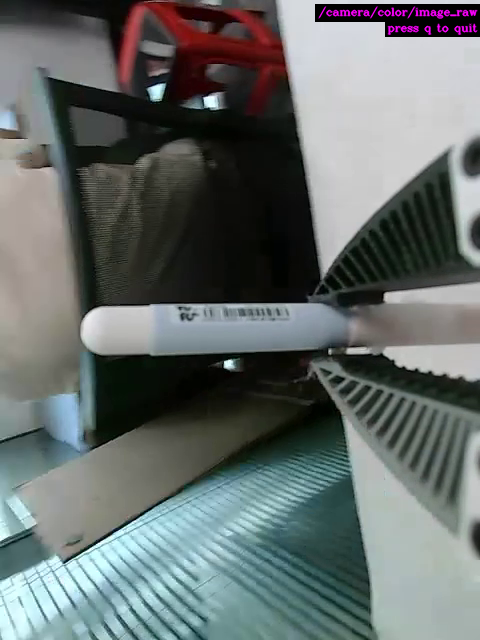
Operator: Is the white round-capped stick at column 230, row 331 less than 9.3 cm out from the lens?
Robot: no
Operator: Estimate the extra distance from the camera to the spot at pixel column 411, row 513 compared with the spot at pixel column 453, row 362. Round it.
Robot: around 6 cm
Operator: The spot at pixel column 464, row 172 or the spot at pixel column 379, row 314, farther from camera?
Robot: the spot at pixel column 379, row 314
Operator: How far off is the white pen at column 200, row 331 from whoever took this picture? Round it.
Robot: around 12 cm
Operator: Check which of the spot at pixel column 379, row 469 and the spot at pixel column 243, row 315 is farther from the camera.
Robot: the spot at pixel column 379, row 469
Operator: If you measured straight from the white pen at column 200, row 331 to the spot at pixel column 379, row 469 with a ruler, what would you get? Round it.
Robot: around 44 cm
